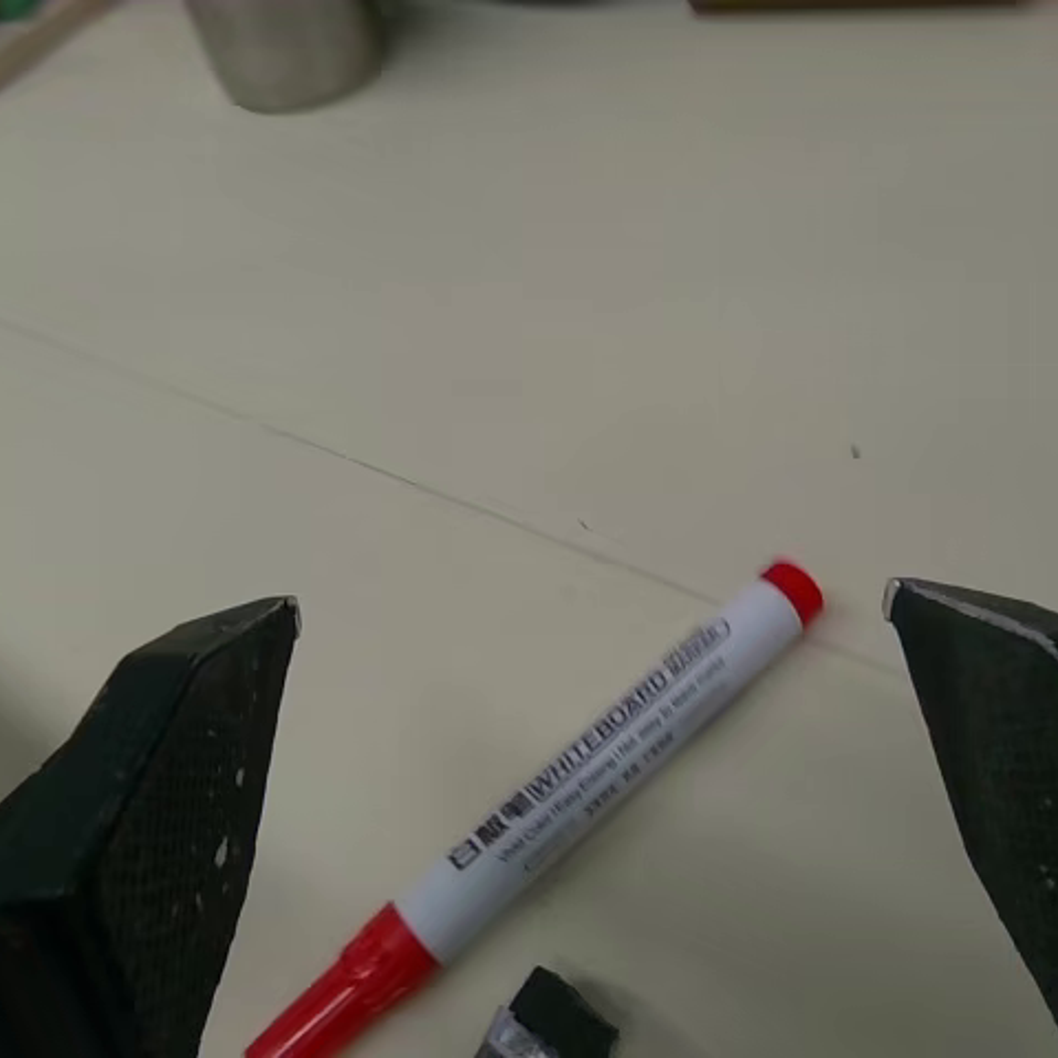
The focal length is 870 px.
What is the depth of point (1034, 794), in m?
0.074
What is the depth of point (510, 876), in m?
0.160
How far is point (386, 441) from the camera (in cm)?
24.0
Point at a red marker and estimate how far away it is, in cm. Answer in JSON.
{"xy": [589, 794], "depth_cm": 16.5}
